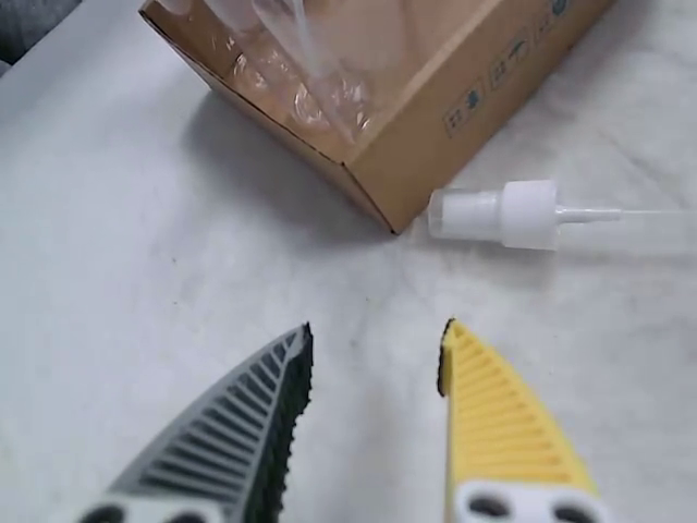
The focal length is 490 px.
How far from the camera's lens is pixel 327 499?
165mm

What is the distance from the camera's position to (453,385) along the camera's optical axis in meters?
0.108

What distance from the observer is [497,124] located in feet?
0.613

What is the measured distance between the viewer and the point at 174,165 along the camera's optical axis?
0.876 feet

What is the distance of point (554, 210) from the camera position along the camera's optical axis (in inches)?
6.06

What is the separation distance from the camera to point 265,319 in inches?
8.01

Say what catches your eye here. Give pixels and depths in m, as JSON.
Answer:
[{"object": "cardboard box", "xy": [437, 109], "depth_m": 0.157}]

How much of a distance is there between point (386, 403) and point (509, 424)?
0.261ft

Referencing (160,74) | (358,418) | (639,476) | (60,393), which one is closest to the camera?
(639,476)

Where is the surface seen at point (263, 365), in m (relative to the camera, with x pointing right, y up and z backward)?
(-0.020, -0.023, -0.111)

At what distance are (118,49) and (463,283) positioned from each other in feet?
0.997

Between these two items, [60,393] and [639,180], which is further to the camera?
[60,393]

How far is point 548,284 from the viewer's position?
16.4 centimetres

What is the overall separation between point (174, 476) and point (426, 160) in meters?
0.125

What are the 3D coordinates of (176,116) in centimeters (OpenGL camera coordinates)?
(-10.0, 8.5, -28.5)

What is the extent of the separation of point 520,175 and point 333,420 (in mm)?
112

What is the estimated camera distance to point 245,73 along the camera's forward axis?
26.4 cm

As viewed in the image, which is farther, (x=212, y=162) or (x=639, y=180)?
(x=212, y=162)
